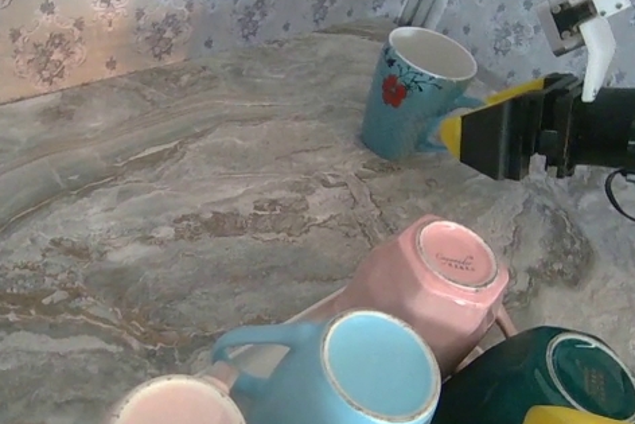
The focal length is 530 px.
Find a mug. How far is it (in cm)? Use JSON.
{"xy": [417, 90], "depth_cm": 44.4}
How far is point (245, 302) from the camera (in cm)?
37.4
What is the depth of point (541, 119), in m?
0.370
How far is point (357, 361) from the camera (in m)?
0.235
